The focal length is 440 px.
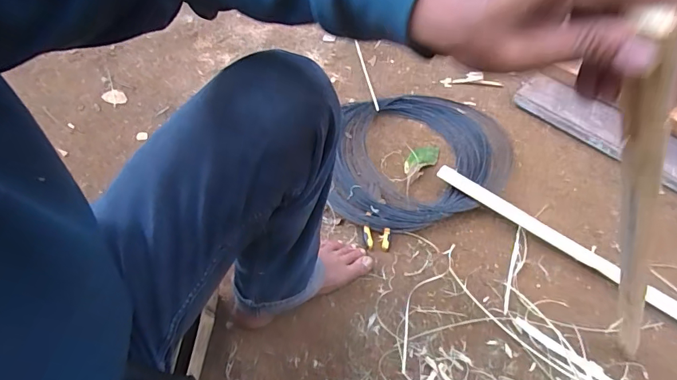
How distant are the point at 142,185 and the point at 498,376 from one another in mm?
572

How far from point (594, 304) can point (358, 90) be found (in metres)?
0.640

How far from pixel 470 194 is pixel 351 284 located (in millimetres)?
278

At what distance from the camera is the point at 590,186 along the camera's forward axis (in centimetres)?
85.1

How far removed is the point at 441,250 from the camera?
79.3 cm

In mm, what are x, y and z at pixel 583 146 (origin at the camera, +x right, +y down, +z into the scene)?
(507, -89, 901)

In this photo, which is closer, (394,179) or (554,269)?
(554,269)

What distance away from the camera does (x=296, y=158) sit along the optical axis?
395 millimetres

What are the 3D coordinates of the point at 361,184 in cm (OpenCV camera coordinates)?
(4.4, -1.1, 85.0)

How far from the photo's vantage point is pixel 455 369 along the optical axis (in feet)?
2.202

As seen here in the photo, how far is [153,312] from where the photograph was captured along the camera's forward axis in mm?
447

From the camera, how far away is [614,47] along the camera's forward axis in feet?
0.661

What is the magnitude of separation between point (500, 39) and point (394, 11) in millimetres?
69

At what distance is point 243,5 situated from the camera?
33.7cm

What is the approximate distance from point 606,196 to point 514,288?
280mm

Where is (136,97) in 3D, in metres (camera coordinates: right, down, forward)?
(-0.481, -0.220, 1.036)

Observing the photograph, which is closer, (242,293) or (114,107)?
(242,293)

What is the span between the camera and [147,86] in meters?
1.059

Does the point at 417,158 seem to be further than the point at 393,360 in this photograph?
Yes

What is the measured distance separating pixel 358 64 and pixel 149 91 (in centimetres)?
50.7

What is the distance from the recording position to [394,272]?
0.758 m

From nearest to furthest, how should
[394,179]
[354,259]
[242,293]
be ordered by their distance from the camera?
[242,293], [354,259], [394,179]

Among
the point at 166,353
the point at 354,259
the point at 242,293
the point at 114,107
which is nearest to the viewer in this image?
the point at 166,353
